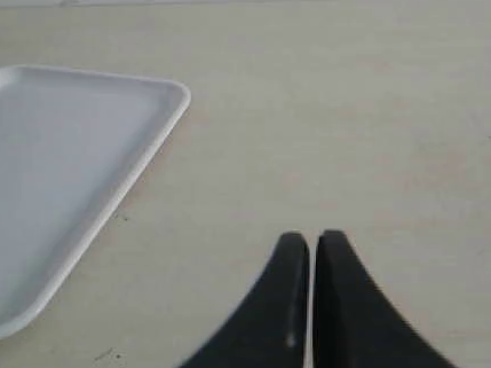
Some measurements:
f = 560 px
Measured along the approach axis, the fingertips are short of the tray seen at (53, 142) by 304 mm.
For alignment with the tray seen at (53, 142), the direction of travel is left.
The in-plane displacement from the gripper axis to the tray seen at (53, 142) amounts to 199 mm to the left and 95 mm down.
